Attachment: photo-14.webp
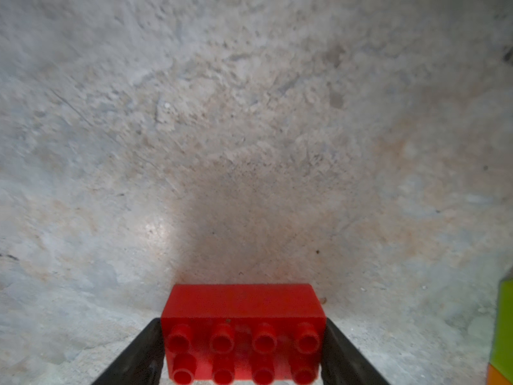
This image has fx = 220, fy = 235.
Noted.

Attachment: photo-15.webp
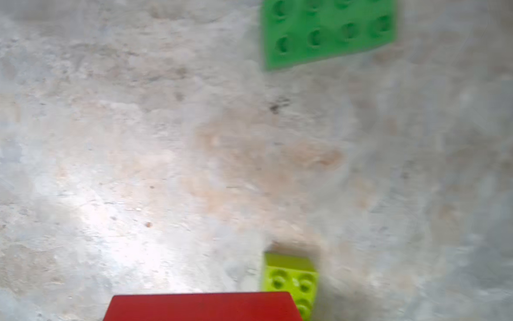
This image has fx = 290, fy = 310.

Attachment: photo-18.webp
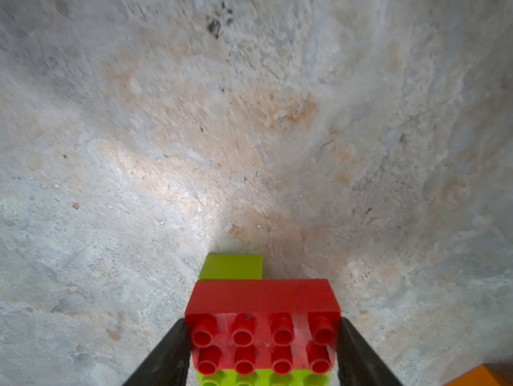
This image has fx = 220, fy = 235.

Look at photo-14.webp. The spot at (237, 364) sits 83 millimeters from the camera.
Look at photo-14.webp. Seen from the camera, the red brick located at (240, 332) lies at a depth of 81 millimeters.
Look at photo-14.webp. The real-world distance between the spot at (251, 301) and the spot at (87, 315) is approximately 84 millimeters.
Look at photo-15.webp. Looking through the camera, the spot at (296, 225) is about 202 millimeters away.
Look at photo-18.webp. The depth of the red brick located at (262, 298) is 87 millimeters.
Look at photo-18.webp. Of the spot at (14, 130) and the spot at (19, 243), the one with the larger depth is the spot at (19, 243).
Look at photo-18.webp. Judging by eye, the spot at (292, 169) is 106 millimeters from the camera.
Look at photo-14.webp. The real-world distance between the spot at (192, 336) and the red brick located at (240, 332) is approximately 19 millimeters.
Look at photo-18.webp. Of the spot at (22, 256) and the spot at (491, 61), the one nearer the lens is the spot at (491, 61).
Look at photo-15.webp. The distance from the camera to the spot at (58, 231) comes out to 182 millimeters.
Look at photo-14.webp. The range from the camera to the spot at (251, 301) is 89 millimeters.
